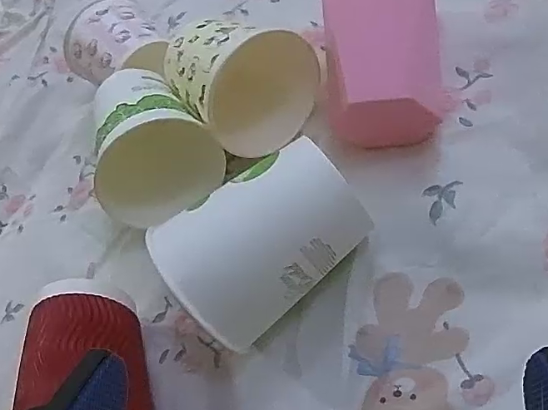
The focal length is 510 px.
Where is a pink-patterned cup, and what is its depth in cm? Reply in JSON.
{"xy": [107, 38], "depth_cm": 29.7}
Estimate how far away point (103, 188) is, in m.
0.244
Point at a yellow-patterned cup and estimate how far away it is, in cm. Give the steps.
Pixel: (246, 79)
Edge pixels: (199, 117), (294, 32)
Size in the image = sqrt((294 - 199)^2 + (117 - 32)^2) = 127 px
True size: about 6.4 cm
Depth = focal length * true size / size in the image = 510 * 6.4 / 127 = 25.7 cm
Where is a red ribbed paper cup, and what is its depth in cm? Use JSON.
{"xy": [75, 316], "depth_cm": 21.8}
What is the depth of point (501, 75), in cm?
25.0
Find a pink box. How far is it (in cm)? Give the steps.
Pixel: (380, 19)
Edge pixels: (326, 47), (438, 38)
Size in the image = sqrt((438 - 326)^2 + (47 - 38)^2) = 112 px
True size: about 5.4 cm
Depth = focal length * true size / size in the image = 510 * 5.4 / 112 = 24.6 cm
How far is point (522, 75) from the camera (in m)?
0.246
